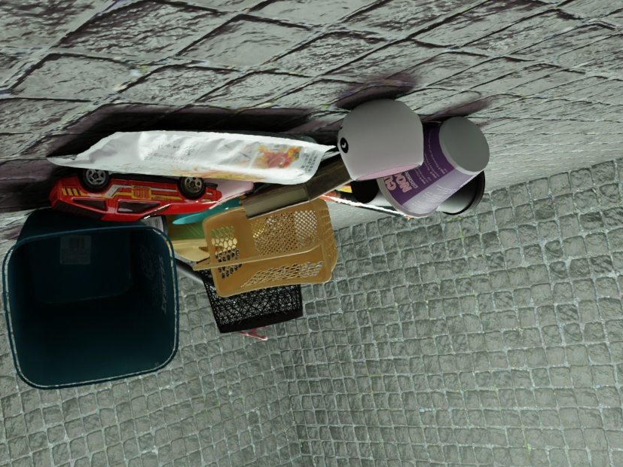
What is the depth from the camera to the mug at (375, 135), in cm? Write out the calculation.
Opposite edges: (337, 140), (423, 140)
Physical size across the view ≈ 9.3 cm
Size in the image = 423 - 337 = 86 px
Focal length ≈ 690 px
Distance = focal length × physical size / size in the image = 690 × 9.3 / 86 = 74.6 cm
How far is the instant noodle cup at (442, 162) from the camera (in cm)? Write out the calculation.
Opposite edges: (388, 202), (480, 128)
Physical size across the view ≈ 16.4 cm
Size in the image = √((480 - 388)² + (202 - 128)²) = 118 px
Distance = focal length × physical size / size in the image = 690 × 16.4 / 118 = 95.9 cm
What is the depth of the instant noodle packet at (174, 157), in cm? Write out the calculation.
Opposite edges: (52, 157), (314, 175)
Physical size across the view ≈ 26.8 cm
Size in the image = √((314 - 52)² + (175 - 157)²) = 263 px
Distance = focal length × physical size / size in the image = 690 × 26.8 / 263 = 70.3 cm
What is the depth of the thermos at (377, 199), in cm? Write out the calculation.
Opposite edges: (344, 196), (485, 185)
Physical size across the view ≈ 22.3 cm
Size in the image = √((485 - 344)² + (196 - 185)²) = 141 px
Distance = focal length × physical size / size in the image = 690 × 22.3 / 141 = 109.1 cm
